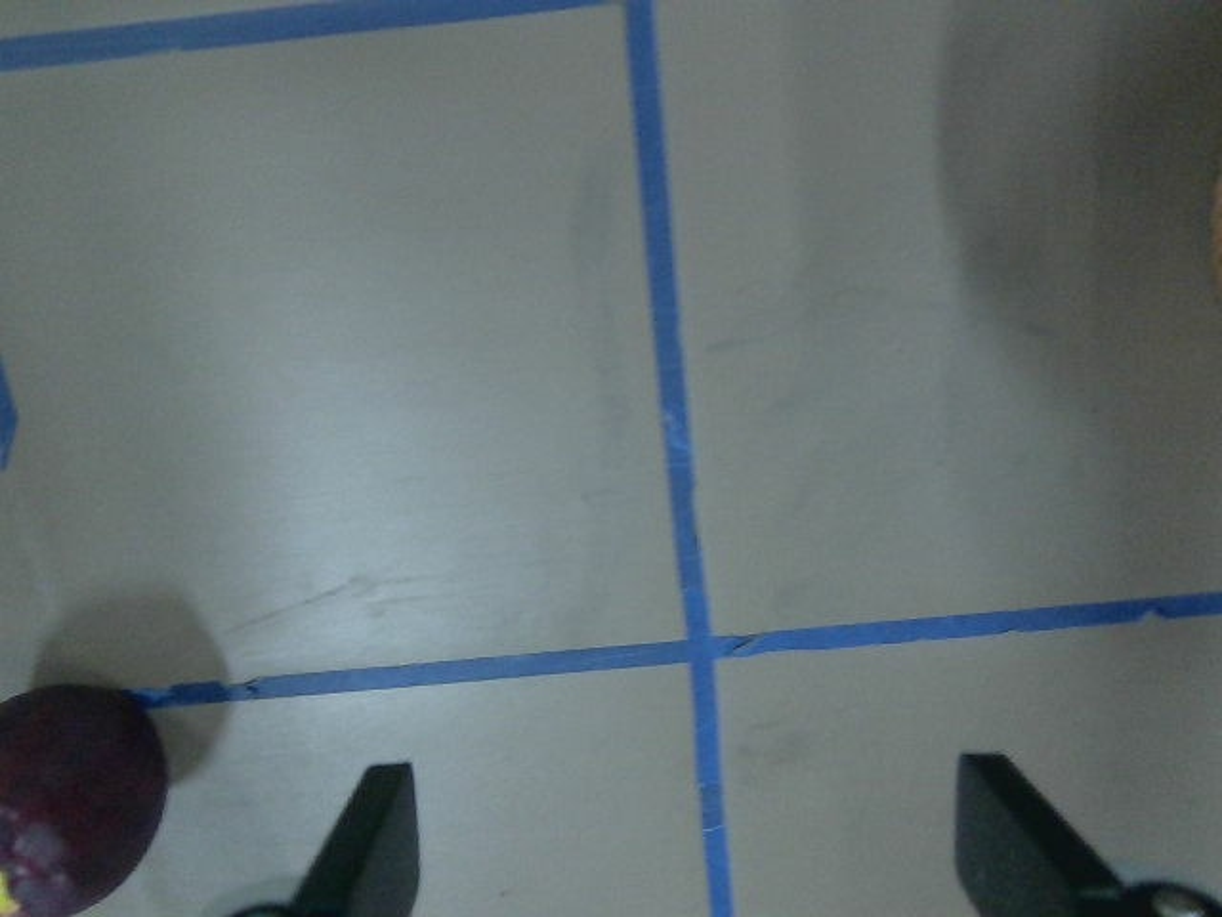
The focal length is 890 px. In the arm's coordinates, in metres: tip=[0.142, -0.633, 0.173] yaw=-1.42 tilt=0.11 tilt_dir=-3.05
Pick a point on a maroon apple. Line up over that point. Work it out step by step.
Maroon apple: at (83, 759)
Going straight down, the gripper lands at: (650, 508)
Offset right in the image ≈ -0.202 m
Offset up in the image ≈ -0.078 m
Image right, in the arm's axes = (cos(yaw), sin(yaw)) = (cos(-1.42), sin(-1.42)) = (0.150, -0.989)
Image up, in the arm's axes = (-sin(yaw), cos(yaw)) = (0.989, 0.150)
Move = offset right * image right + offset up * image up = -0.202 * (0.150, -0.989) + (-0.078) * (0.989, 0.150) = (-0.107, 0.188) m
Target = tip + move = (0.142, -0.633) + (-0.107, 0.188) = (0.035, -0.445) m
Distance to move = sqrt((-0.107)^2 + 0.188^2) = 0.216 m
Lined up before moving (within 0.02 m)? 0.216 >= 0.02, so no
